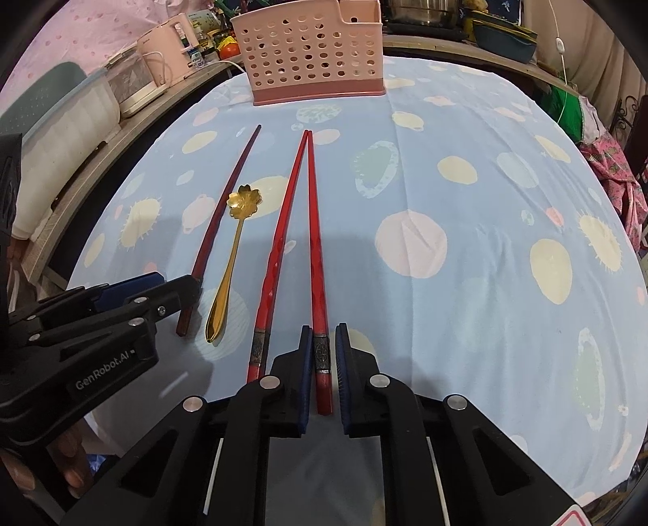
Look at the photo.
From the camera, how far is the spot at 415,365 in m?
0.112 metres

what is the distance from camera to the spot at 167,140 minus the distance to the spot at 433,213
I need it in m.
0.148 metres

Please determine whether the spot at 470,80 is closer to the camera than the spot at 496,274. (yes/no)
no

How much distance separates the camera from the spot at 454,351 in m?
0.111 metres

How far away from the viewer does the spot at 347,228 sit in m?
0.159 metres

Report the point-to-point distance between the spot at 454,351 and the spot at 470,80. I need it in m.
0.468 metres

